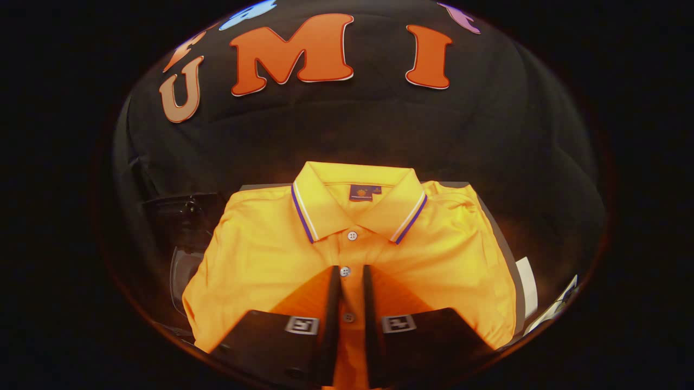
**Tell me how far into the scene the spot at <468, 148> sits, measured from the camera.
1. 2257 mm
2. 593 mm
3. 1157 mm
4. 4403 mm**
2. 593 mm

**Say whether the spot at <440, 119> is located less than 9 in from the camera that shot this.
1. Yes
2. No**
2. No

